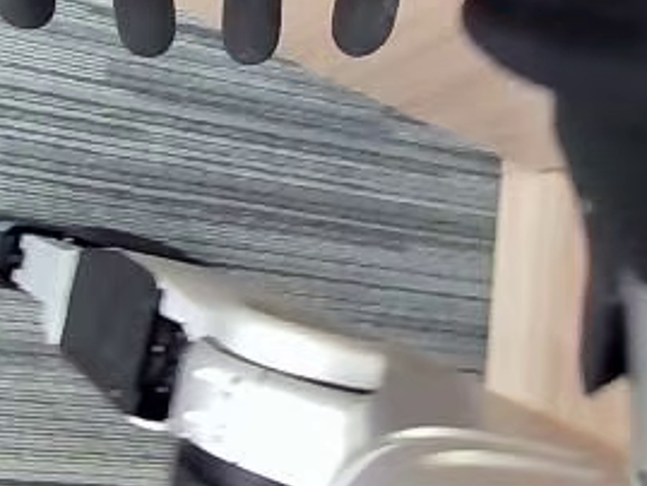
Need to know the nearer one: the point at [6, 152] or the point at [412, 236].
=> point at [6, 152]
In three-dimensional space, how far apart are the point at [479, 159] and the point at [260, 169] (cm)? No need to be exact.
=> 21
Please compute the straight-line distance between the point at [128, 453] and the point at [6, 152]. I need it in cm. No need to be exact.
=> 25
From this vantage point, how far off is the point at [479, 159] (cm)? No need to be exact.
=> 68
